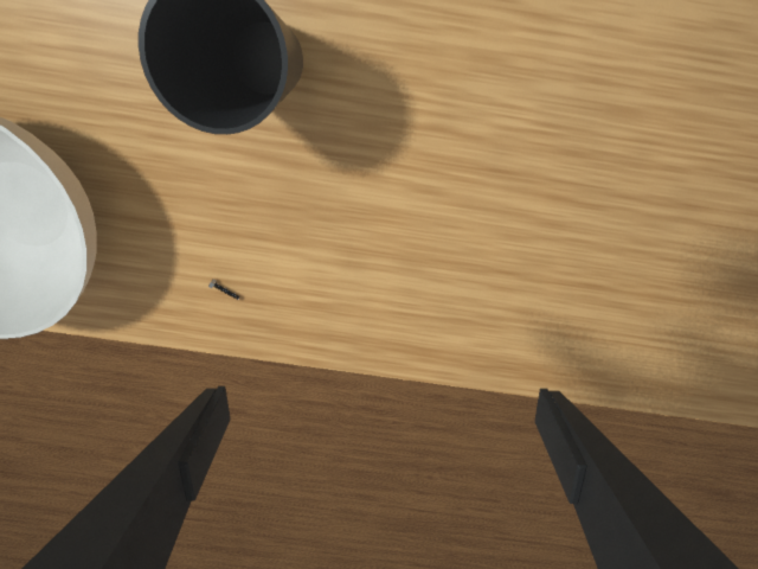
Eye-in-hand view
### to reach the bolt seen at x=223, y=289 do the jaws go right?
No.

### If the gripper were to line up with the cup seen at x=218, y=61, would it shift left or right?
Left.

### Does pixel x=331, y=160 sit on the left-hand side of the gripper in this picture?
Yes.

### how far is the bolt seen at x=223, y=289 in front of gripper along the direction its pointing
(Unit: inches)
Approximately 10in.

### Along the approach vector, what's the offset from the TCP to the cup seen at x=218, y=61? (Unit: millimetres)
Approximately 242mm.

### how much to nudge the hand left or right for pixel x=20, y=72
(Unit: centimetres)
26cm left.

